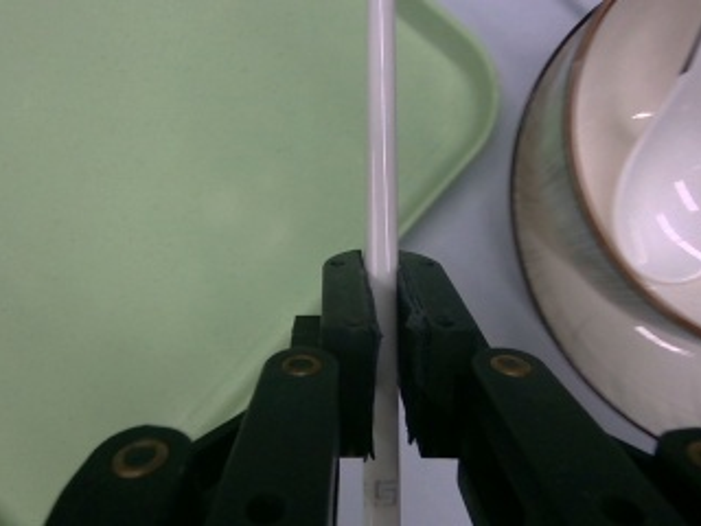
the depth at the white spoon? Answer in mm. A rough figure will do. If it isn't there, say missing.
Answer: 161
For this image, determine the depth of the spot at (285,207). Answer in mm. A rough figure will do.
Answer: 189
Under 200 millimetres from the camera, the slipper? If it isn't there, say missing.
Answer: missing
